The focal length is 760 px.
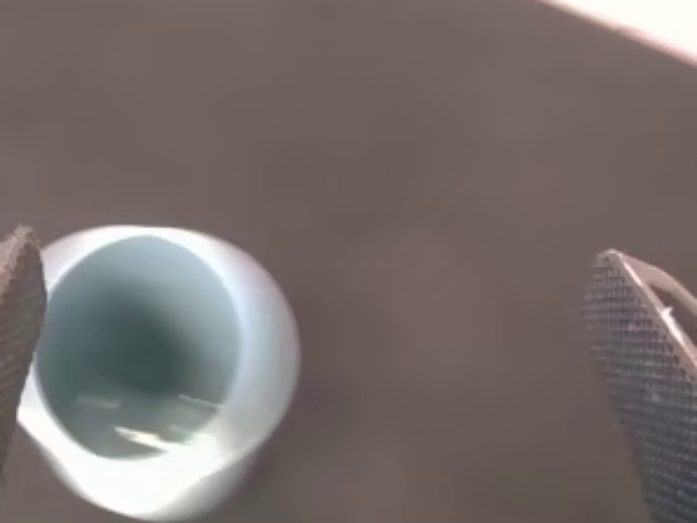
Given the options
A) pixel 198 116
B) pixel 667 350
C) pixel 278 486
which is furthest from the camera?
pixel 198 116

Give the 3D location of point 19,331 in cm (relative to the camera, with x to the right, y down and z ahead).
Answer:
(-4.9, 1.0, 10.9)

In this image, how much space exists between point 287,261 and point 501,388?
10.7 centimetres

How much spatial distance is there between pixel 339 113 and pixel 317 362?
0.417ft

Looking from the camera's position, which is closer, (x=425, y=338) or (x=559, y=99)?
(x=425, y=338)

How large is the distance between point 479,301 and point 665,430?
243 mm

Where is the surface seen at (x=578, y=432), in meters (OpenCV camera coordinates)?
(0.097, 0.073, 0.333)

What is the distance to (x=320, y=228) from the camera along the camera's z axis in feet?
1.128

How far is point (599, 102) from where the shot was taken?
0.413m

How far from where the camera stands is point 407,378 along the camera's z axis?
1.066 ft

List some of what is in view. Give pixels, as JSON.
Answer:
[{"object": "water", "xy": [130, 428]}, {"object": "teal-green cup", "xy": [149, 367]}]

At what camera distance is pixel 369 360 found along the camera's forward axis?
32.4 cm

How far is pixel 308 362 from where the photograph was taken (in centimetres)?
31.7

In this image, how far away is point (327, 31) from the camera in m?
0.398

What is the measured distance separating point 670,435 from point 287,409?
0.217m

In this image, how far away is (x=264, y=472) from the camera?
0.294 metres

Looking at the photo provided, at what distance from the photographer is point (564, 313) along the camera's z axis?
356 mm

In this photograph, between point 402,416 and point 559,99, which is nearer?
point 402,416
